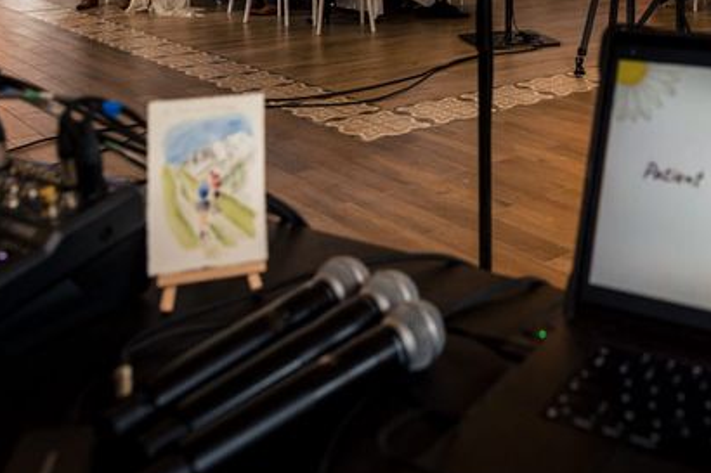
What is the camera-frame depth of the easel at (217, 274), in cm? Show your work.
Edges: (158, 296), (264, 273)
True size across the line of sight ≈ 9.2 cm
Size in pixels = √((264 − 158)² + (296 − 273)²) = 108 px
Focal length ≈ 1050 px
Depth = focal length × true size ÷ size in pixels = 1050 × 9.2 ÷ 108 = 89.4 cm
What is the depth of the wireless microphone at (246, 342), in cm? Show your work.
Edges: (110, 425), (363, 263)
True size across the line of sight ≈ 21.3 cm
Size in pixels = √((363 − 110)² + (425 − 263)²) = 300 px
Depth = focal length × true size ÷ size in pixels = 1050 × 21.3 ÷ 300 = 74.5 cm
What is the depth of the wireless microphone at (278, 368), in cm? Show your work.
Edges: (143, 442), (410, 277)
True size across the line of sight ≈ 21.3 cm
Size in pixels = √((410 − 143)² + (442 − 277)²) = 314 px
Depth = focal length × true size ÷ size in pixels = 1050 × 21.3 ÷ 314 = 71.2 cm
